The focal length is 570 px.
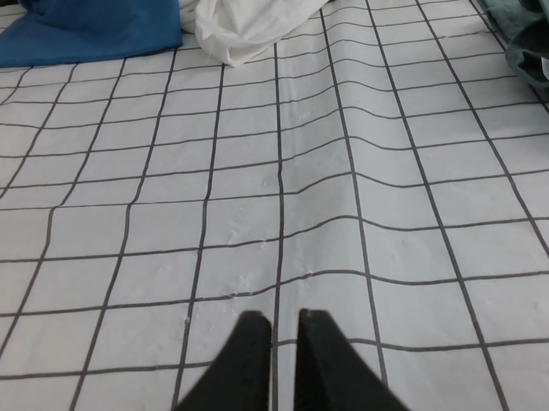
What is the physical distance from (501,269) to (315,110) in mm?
189

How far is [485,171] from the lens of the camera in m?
0.35

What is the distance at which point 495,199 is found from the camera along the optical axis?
330 millimetres

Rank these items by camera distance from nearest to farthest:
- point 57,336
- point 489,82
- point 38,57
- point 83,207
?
point 57,336 → point 83,207 → point 489,82 → point 38,57

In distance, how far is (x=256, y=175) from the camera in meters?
0.38

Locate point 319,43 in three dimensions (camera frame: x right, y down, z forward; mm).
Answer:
(40, -146, 516)

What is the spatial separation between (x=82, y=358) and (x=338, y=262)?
13.5cm

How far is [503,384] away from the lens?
0.24 m

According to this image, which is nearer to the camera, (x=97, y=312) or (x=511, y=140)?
(x=97, y=312)

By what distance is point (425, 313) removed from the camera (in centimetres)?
27.4

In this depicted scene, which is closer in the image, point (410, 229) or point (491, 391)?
point (491, 391)

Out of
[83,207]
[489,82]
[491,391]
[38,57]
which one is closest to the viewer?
[491,391]

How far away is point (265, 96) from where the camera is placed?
0.46m

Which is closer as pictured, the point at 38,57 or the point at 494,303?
the point at 494,303

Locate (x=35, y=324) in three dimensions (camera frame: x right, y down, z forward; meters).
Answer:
(-0.125, 0.063, 0.300)

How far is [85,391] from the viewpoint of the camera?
0.869 ft

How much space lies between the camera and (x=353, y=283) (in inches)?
11.10

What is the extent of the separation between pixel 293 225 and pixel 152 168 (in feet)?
0.41

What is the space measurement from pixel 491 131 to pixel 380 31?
0.18m

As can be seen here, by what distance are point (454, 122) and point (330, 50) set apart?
5.68 inches

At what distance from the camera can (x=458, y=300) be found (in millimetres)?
278

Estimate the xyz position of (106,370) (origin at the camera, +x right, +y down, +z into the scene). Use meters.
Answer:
(-0.080, 0.079, 0.273)

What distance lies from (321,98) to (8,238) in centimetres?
23.9
